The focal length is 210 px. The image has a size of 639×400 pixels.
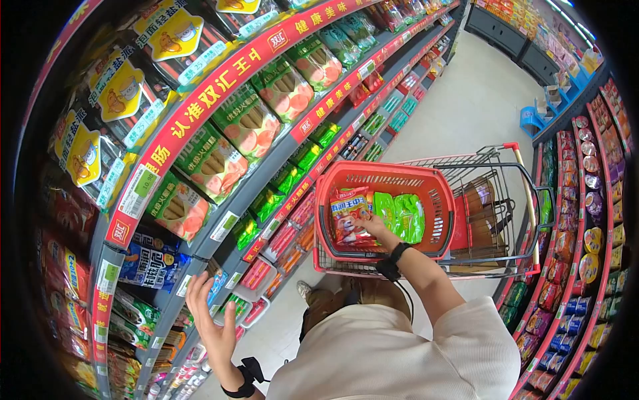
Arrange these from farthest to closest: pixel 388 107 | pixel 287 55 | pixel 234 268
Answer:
pixel 388 107, pixel 234 268, pixel 287 55

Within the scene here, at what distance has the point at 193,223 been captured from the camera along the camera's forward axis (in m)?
0.39

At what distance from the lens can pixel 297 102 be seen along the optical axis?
43.7cm

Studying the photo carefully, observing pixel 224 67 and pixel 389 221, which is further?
pixel 389 221

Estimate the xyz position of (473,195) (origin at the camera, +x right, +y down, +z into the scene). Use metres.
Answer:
(0.592, -0.020, 0.670)

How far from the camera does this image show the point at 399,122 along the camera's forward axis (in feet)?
4.11

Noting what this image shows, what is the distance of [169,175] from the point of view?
324 mm

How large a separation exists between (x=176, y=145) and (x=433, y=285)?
49.4 cm

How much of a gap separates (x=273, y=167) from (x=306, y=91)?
0.20 m

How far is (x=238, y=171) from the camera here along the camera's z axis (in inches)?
16.35

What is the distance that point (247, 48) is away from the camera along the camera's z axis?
0.22 metres

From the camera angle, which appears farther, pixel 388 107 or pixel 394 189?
pixel 388 107

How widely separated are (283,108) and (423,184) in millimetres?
586

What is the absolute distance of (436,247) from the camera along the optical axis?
62.9cm

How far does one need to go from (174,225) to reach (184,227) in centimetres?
2.8

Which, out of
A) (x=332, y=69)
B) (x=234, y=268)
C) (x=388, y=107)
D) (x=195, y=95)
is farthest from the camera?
(x=388, y=107)

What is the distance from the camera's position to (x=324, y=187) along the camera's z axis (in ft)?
2.14

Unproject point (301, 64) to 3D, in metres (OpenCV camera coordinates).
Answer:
(-0.061, -0.334, 0.422)

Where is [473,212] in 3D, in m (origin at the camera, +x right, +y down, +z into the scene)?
(0.597, 0.049, 0.677)

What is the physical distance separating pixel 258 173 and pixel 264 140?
0.08 metres

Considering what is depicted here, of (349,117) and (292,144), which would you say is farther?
(349,117)

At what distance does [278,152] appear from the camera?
46.3cm

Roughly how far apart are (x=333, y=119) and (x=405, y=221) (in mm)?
483
